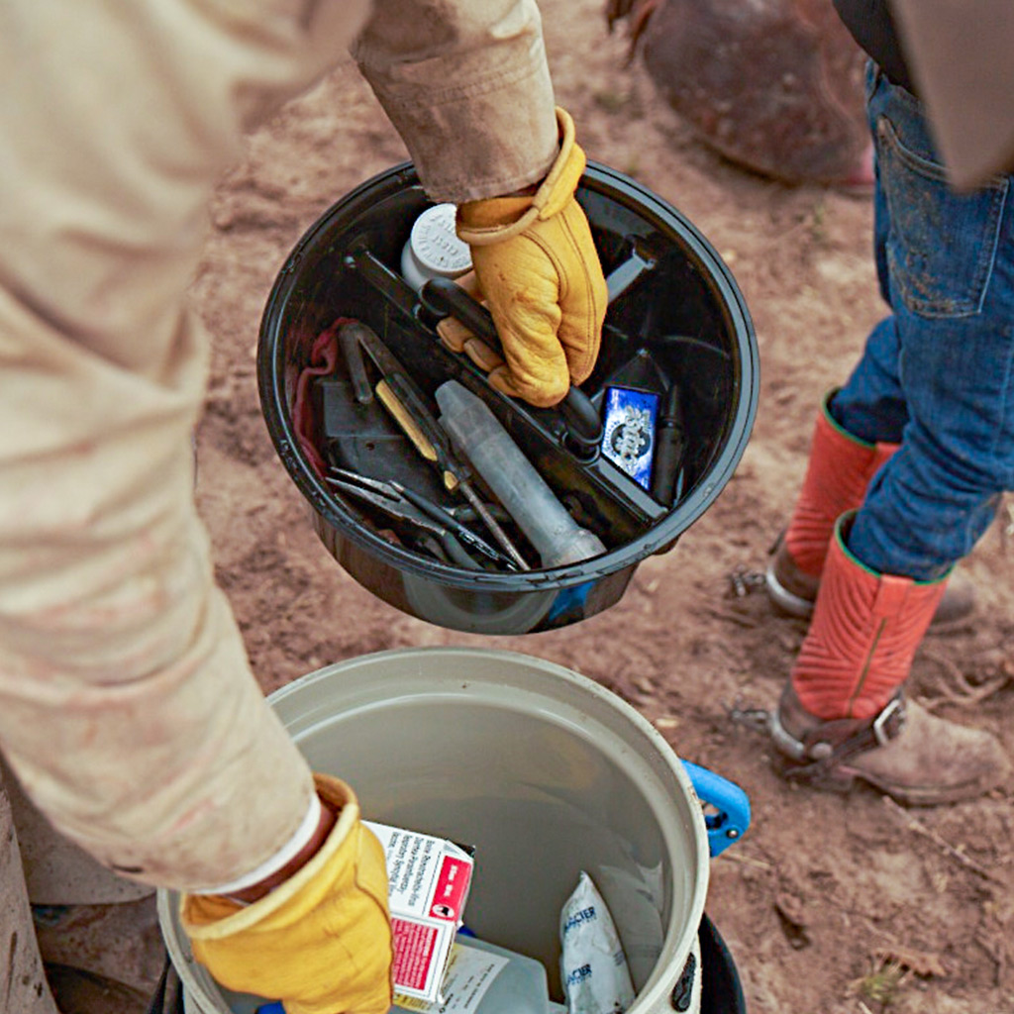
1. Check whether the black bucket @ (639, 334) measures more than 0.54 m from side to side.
no
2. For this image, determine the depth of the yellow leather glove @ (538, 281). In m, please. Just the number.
1.096
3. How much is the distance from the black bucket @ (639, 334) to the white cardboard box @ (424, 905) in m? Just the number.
0.397
